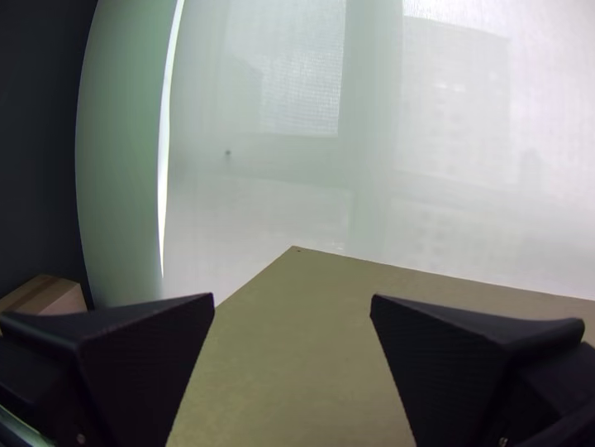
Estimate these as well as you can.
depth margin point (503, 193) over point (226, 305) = 103 millimetres
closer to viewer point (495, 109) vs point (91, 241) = Point (495, 109)
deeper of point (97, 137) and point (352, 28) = Point (97, 137)
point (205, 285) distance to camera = 745 millimetres
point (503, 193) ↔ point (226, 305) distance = 554 millimetres
